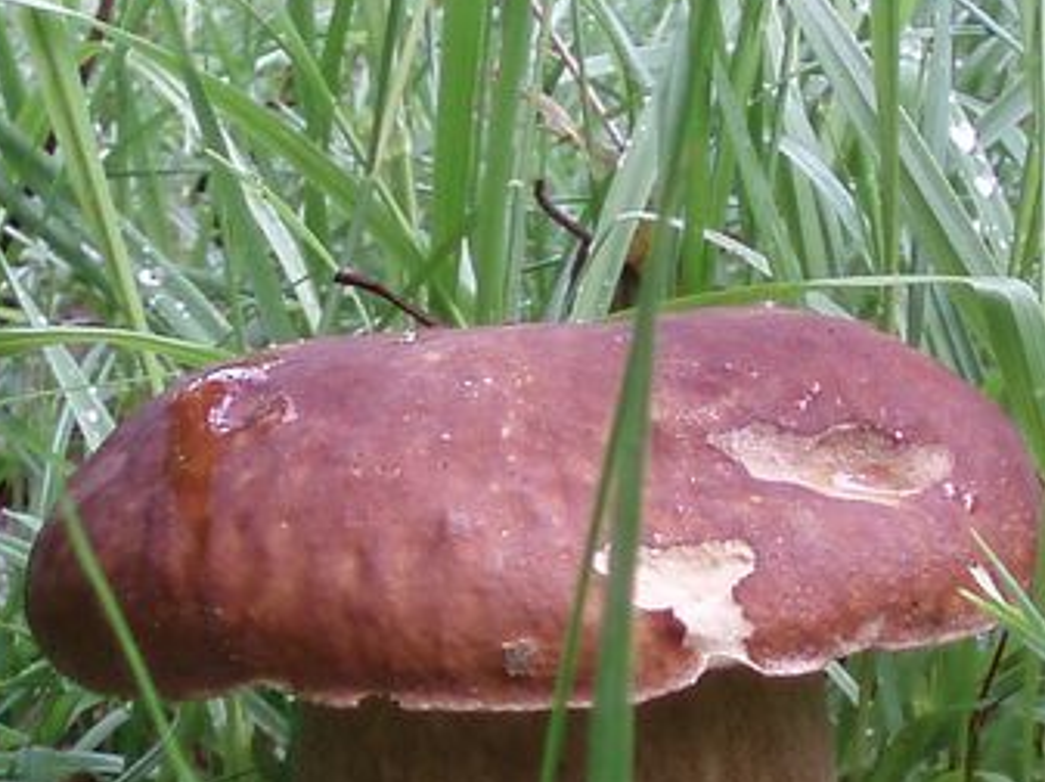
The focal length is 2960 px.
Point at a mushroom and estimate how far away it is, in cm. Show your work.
Location: (466, 634)
Opposite edges: (48, 532), (829, 737)
Size in the image = sqrt((829 - 48)**2 + (737 - 532)**2) = 807 px
Actual size ~ 10.7 cm
Depth = focal length * actual size / size in the image = 2960 * 10.7 / 807 = 39.2 cm
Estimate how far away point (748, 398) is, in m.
0.392
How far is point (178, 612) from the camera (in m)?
0.383
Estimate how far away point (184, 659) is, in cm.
38.6
